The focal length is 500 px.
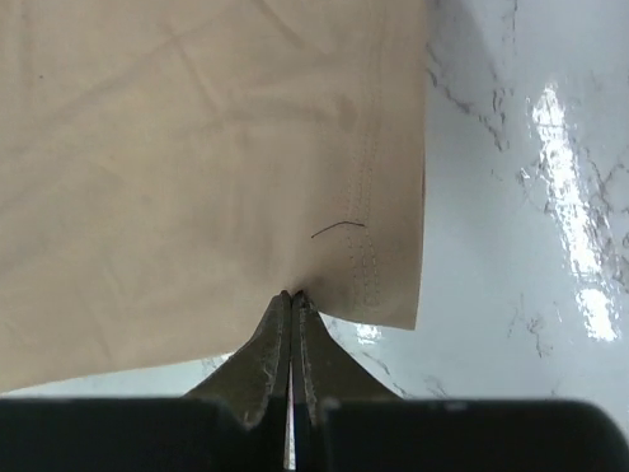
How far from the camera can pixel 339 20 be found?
188 mm

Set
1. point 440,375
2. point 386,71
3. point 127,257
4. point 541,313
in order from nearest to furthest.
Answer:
point 386,71 → point 541,313 → point 440,375 → point 127,257

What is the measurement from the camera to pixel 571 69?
177 millimetres

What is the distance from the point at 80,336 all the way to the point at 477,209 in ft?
0.72

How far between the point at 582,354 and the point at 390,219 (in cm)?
10.4

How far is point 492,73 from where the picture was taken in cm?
18.6

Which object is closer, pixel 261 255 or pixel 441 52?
pixel 441 52

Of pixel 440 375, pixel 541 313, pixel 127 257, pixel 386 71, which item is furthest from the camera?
pixel 127 257

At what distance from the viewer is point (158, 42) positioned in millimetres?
222

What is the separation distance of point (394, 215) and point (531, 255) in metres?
0.06

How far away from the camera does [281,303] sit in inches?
5.24

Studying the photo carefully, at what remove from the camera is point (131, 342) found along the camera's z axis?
26.9 cm

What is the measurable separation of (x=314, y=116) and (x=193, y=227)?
0.08 metres

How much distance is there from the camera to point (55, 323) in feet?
0.91

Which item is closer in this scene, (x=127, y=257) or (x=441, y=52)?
(x=441, y=52)

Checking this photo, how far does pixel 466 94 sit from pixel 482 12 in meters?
0.03

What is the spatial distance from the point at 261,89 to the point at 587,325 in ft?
0.54

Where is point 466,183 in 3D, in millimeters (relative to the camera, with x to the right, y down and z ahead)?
(61, -21, 202)

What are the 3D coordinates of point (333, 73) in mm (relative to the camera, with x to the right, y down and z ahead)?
(7, -62, 191)

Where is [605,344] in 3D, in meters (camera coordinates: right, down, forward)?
(0.119, 0.044, 0.205)

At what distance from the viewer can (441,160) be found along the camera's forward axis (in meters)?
0.20

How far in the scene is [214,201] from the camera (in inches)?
8.95

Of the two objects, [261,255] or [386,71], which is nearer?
[386,71]
